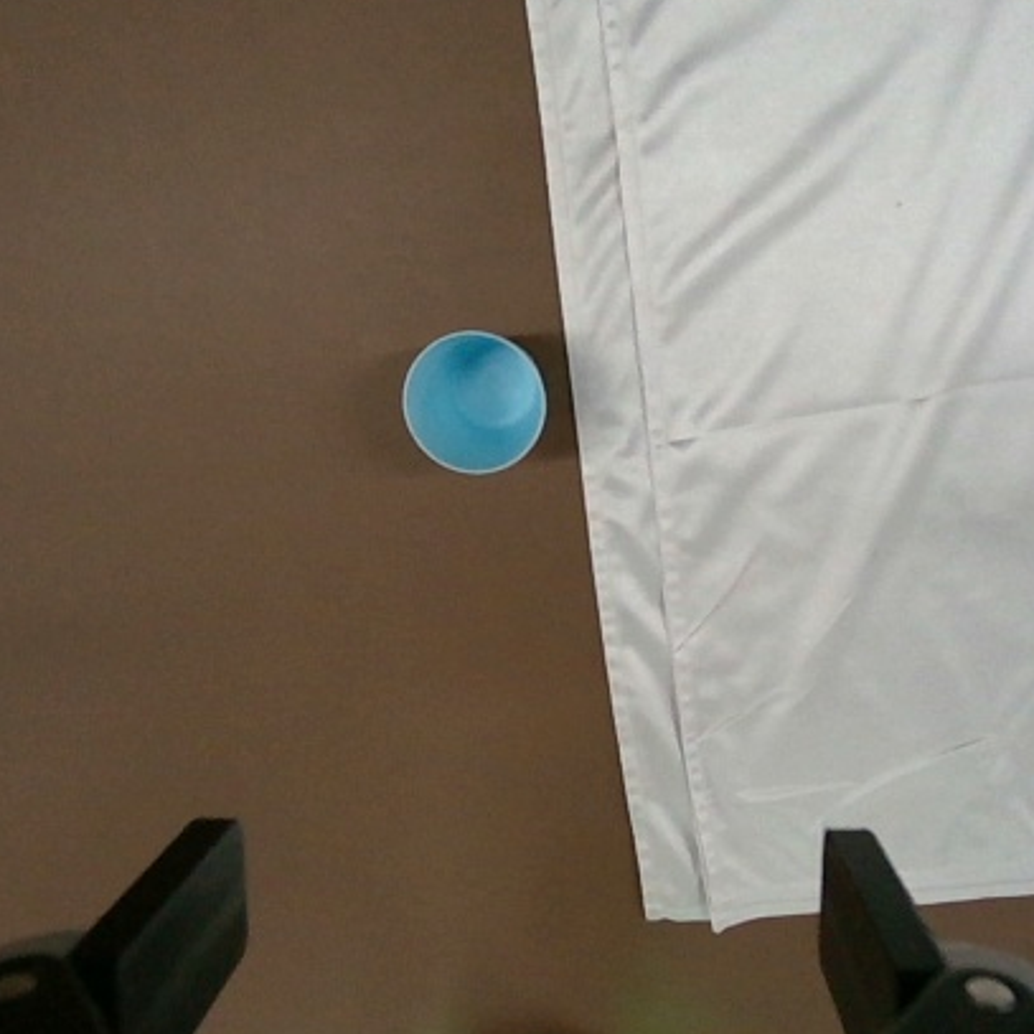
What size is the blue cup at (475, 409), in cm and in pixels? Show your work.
Actual size ~ 8.3 cm
Opposite edges: (475, 331), (475, 473)
Size in pixels = 473 - 331 = 142 px
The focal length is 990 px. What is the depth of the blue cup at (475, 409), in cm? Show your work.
Distance = focal length * actual size / size in pixels = 990 * 8.3 / 142 = 57.9 cm
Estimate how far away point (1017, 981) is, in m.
0.106
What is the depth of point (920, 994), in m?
0.109
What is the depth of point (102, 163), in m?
0.582
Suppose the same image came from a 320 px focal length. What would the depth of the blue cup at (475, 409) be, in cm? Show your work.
Distance = focal length * actual size / size in pixels = 320 * 8.3 / 142 = 18.7 cm
